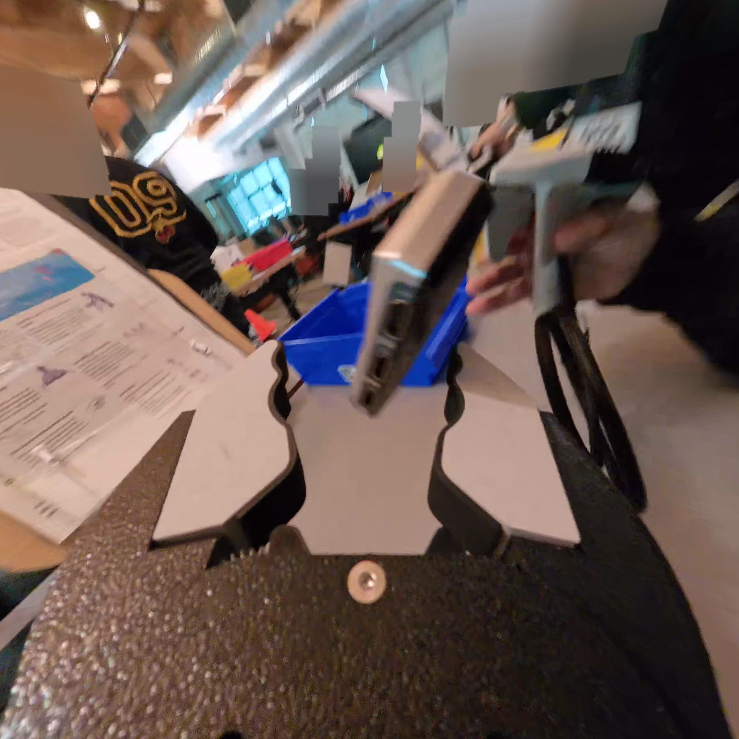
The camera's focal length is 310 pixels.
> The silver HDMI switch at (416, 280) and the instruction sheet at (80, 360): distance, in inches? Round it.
That's roughly 18 in.
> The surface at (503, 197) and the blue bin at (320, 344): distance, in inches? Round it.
That's roughly 13 in.
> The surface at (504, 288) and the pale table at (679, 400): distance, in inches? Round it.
That's roughly 7 in.
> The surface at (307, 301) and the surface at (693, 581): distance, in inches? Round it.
That's roughly 171 in.
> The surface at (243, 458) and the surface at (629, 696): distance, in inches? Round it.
That's roughly 3 in.
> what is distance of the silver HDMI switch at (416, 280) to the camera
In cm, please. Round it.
Close to 7 cm.
